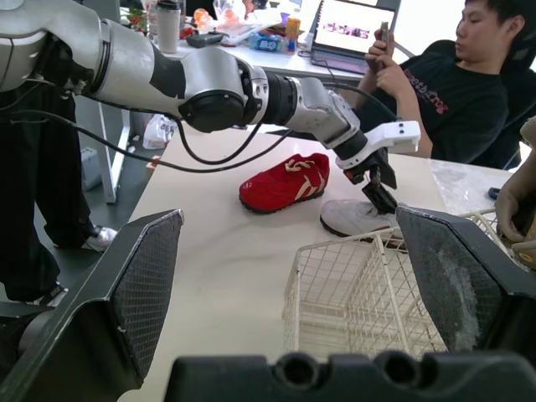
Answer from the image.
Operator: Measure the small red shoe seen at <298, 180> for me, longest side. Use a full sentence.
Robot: Physically, the small red shoe seen at <298, 180> is about 15.4 centimetres in length.
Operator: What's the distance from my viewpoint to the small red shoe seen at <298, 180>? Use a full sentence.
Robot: The range from the camera to the small red shoe seen at <298, 180> is 50.6 centimetres.
